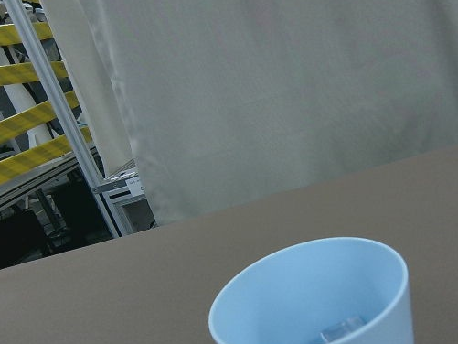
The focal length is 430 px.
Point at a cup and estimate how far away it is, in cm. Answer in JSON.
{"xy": [310, 325], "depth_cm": 20.4}
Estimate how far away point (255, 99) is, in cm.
104.5
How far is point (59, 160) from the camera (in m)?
1.982
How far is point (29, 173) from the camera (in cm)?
183.0
